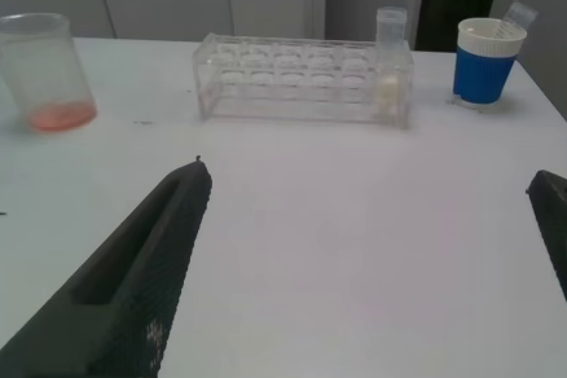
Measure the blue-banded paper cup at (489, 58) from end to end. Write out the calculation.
Physical size ≈ 10.2 cm
Edges: (486, 103), (493, 20)
Apparent size = √((493 - 486)² + (103 - 20)²) = 83 px
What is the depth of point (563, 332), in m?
0.28
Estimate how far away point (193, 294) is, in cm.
30.0
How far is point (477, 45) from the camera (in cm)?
47.2
